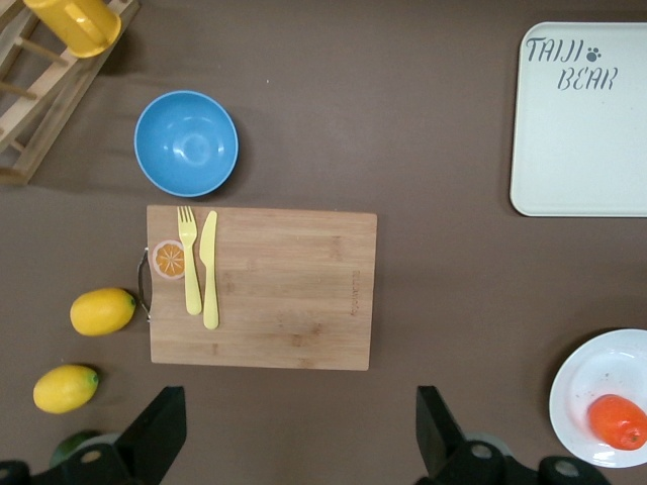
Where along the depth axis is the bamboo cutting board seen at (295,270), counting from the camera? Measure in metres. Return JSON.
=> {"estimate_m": 0.576}
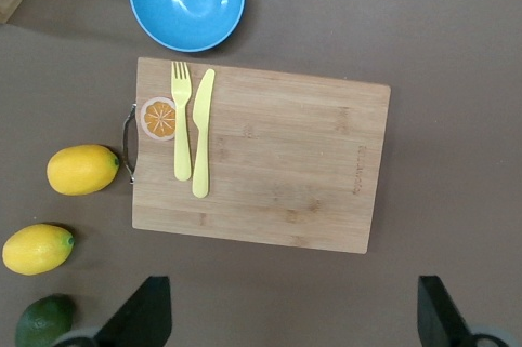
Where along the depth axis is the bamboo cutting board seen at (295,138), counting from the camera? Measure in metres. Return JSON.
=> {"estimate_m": 0.563}
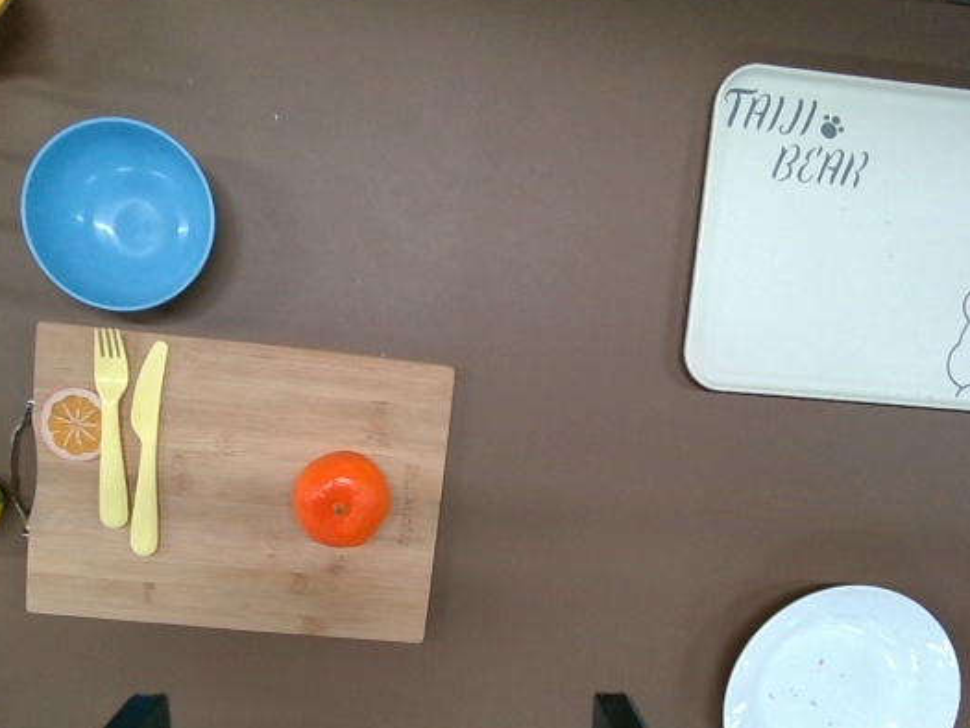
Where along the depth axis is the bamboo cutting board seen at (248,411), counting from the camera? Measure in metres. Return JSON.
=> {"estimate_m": 0.581}
